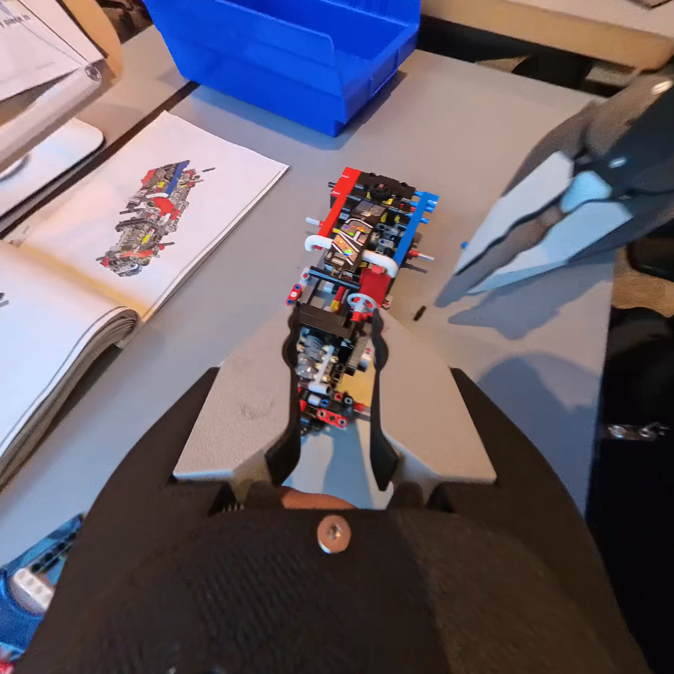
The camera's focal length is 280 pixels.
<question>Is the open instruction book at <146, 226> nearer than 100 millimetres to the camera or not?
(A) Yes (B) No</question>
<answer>B</answer>
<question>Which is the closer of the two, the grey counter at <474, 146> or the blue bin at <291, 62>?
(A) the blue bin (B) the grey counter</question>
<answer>A</answer>
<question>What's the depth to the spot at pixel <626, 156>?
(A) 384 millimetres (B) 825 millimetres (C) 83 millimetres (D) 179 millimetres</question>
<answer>D</answer>
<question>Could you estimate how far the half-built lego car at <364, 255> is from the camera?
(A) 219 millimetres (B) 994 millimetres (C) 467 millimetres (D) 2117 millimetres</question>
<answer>A</answer>
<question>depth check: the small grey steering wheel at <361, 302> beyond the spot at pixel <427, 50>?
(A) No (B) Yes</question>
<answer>A</answer>
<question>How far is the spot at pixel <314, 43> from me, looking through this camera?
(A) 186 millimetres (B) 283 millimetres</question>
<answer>B</answer>
